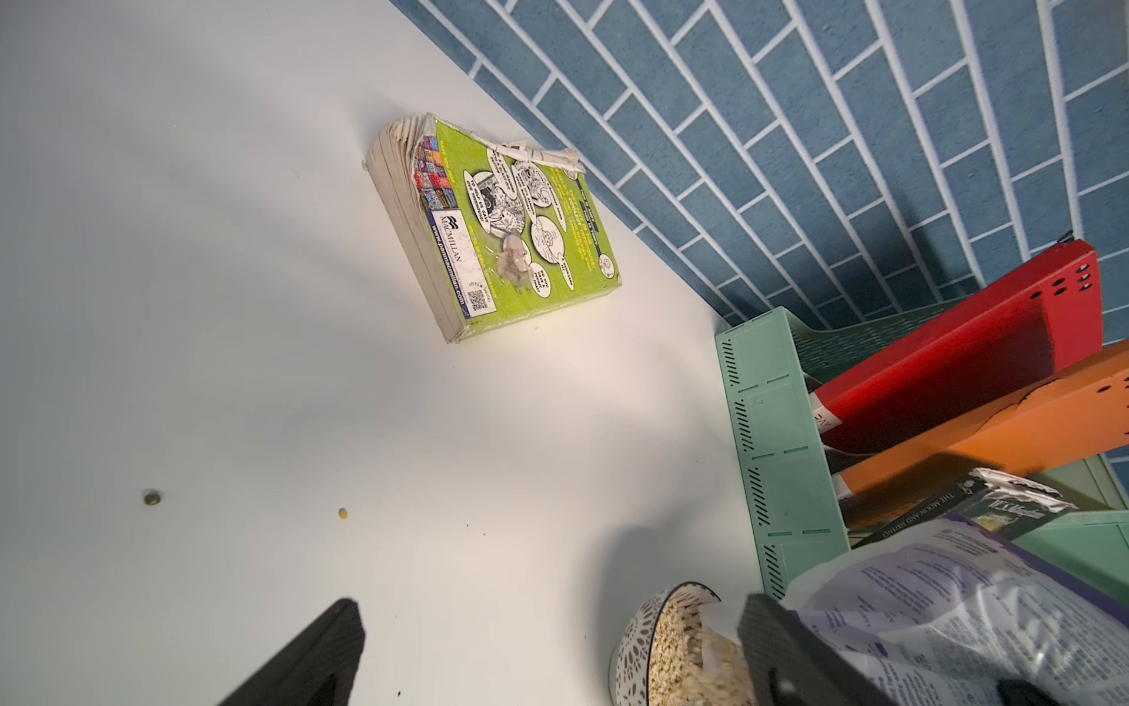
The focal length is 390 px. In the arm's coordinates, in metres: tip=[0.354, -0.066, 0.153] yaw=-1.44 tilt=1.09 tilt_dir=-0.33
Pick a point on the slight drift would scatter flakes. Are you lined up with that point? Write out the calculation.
Slight drift would scatter flakes: pixel (672, 636)
Spot straight below the gripper: (368, 593)
Error right in the image ≈ 0.178 m
Error up in the image ≈ -0.025 m
Image right, in the arm's axes = (cos(yaw), sin(yaw)) = (cos(-1.44), sin(-1.44)) = (0.130, -0.991)
Image up, in the arm's axes = (-sin(yaw), cos(yaw)) = (0.991, 0.130)
Move = error right × image right + error up × image up = 0.178 × (0.130, -0.991) + (-0.025) × (0.991, 0.130) = (-0.002, -0.180) m
Goal = tip + move = (0.354, -0.066) + (-0.002, -0.180) = (0.352, -0.246) m
Length of the move = √((-0.002)² + (-0.180)²) = 0.180 m
Lined up (within 0.02 m)? 0.180 ≥ 0.02, so no
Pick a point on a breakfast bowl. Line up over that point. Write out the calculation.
Breakfast bowl: pixel (630, 649)
Spot straight below the gripper: (368, 593)
Error right in the image ≈ 0.154 m
Error up in the image ≈ -0.031 m
Image right, in the arm's axes = (cos(yaw), sin(yaw)) = (cos(-1.44), sin(-1.44)) = (0.130, -0.991)
Image up, in the arm's axes = (-sin(yaw), cos(yaw)) = (0.991, 0.130)
Move = error right × image right + error up × image up = 0.154 × (0.130, -0.991) + (-0.031) × (0.991, 0.130) = (-0.011, -0.157) m
Goal = tip + move = (0.354, -0.066) + (-0.011, -0.157) = (0.343, -0.223) m
Length of the move = √((-0.011)² + (-0.157)²) = 0.157 m
Lined up before moving (within 0.02 m)? 0.157 ≥ 0.02, so no
